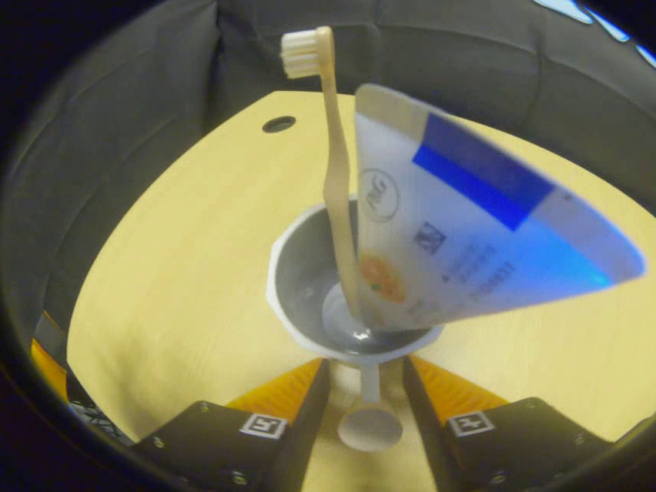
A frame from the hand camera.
The point at (476, 105) is at a depth of 32.8 centimetres.
Depth-wise, of the point at (237, 343) and the point at (301, 145), the nearer is the point at (237, 343).
Of the point at (430, 82) and the point at (505, 404), the shallower in depth is the point at (505, 404).
From where the picture was taken, the point at (537, 90) is about 21.6 centimetres away.
The z-distance from the camera to the point at (497, 118) is 32.2 centimetres.
The point at (497, 118) and the point at (505, 404) are 49.8 centimetres apart.
